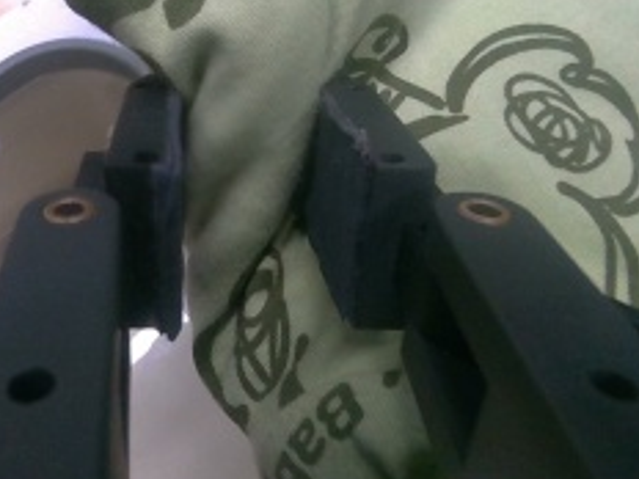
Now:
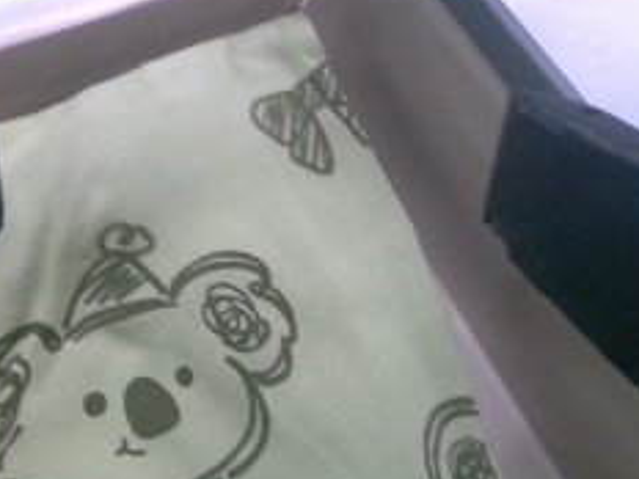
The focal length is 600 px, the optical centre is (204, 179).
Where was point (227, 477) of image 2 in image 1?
out of view
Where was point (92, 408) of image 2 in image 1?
out of view
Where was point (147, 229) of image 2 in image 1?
hidden
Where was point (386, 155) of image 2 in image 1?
hidden
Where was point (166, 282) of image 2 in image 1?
hidden
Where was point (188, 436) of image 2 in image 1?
out of view
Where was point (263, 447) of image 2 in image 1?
out of view
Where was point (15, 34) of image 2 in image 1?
out of view
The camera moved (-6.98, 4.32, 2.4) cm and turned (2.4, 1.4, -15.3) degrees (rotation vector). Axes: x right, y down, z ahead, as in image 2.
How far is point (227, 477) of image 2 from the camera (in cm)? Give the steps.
Same point in image 1: out of view, so can't triangulate
Depth ≈ 15.0 cm
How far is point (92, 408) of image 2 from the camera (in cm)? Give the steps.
Same point in image 1: out of view, so can't triangulate
Depth ≈ 15.3 cm
